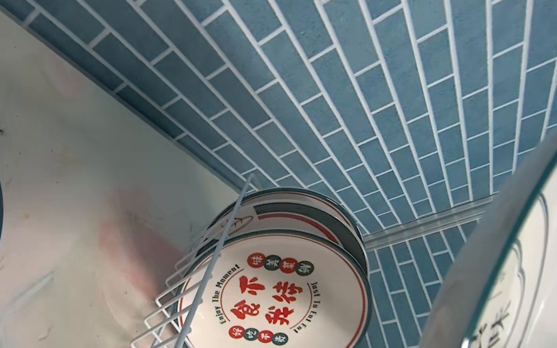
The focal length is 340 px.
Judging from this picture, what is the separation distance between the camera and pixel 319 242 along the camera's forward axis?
0.308 metres

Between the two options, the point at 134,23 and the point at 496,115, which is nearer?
the point at 134,23

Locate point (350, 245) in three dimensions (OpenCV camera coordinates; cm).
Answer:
(6.7, 6.8, 35.6)

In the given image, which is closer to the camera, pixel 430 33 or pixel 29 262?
pixel 29 262

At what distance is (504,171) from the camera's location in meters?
0.842

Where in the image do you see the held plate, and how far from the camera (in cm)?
(529, 272), 17.1 cm

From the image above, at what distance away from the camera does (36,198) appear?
26.7 centimetres

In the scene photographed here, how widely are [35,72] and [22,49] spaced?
0.075 ft

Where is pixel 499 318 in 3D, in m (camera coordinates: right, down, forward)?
(0.096, 0.060, 0.168)

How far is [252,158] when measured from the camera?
2.041ft

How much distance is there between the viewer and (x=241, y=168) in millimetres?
643

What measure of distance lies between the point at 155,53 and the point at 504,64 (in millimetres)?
491

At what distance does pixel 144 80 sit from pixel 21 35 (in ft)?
0.496

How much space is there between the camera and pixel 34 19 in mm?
347

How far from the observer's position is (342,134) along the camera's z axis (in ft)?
2.031

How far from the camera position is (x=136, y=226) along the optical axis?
1.196ft

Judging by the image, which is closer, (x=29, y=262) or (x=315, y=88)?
(x=29, y=262)

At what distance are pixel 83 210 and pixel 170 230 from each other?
0.128 meters
